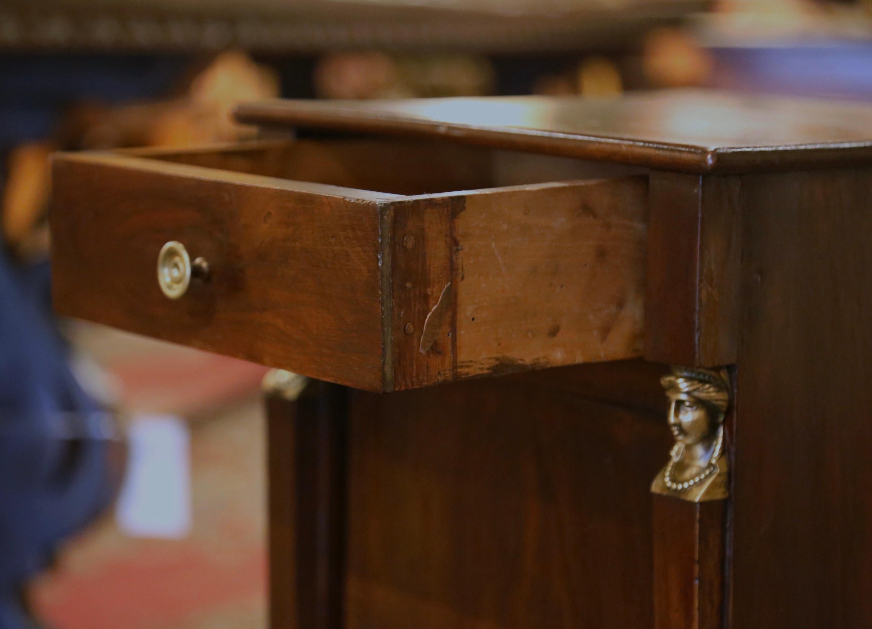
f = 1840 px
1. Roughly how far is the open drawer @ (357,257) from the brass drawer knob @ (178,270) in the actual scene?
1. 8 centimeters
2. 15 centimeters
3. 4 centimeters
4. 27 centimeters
2
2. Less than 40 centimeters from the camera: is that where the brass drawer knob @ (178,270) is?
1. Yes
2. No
2
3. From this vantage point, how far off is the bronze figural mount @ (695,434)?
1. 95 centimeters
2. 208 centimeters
1
